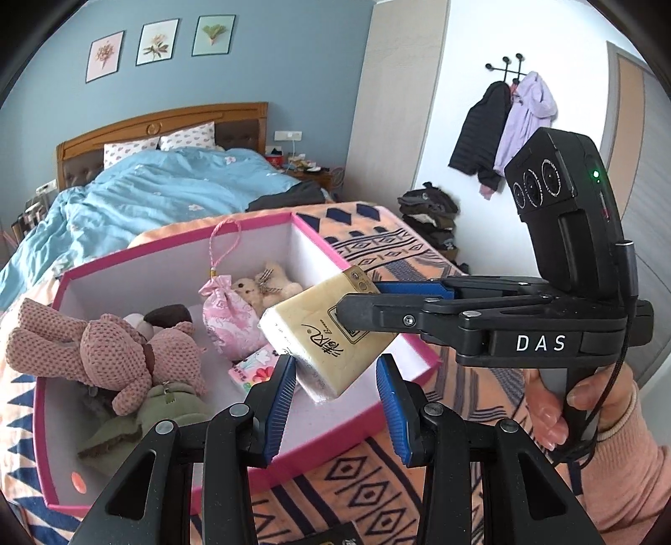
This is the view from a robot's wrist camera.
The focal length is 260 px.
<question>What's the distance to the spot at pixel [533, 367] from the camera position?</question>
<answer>around 7.4 centimeters</answer>
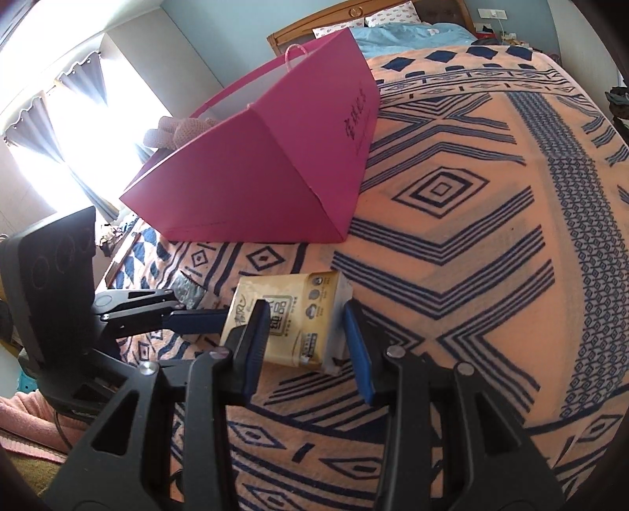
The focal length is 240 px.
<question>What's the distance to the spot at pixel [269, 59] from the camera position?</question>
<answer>around 193.9 centimeters</answer>
